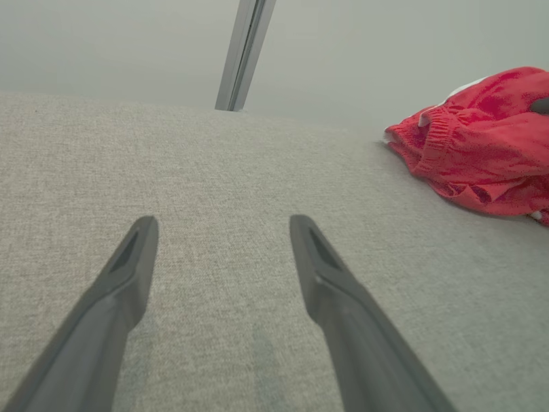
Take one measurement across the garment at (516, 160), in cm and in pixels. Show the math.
Real size ≈ 12.4 cm
Edge pixels: (475, 82), (542, 209)
Size in the image = √((542 − 475)² + (209 − 82)²) = 144 px
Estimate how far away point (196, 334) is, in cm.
13.0
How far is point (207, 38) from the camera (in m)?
0.565
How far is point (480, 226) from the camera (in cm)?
25.8
